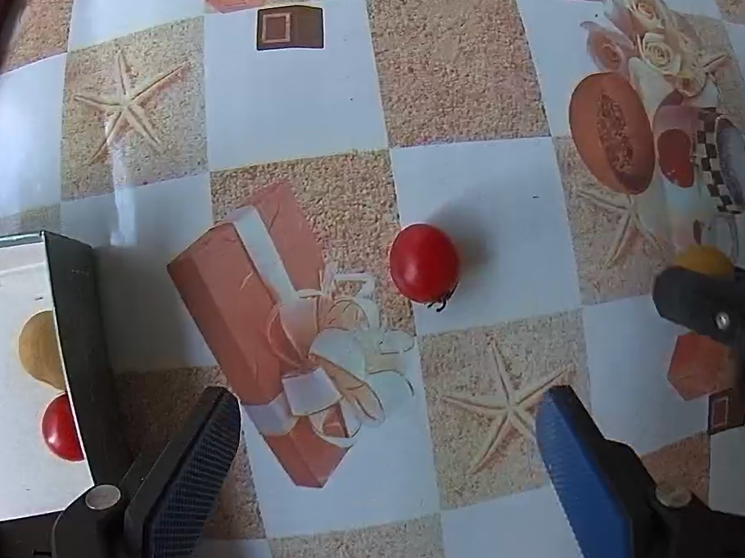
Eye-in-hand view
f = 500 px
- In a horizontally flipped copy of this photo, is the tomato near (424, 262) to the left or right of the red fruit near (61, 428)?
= left
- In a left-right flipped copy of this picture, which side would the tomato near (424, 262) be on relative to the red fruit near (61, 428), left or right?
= left
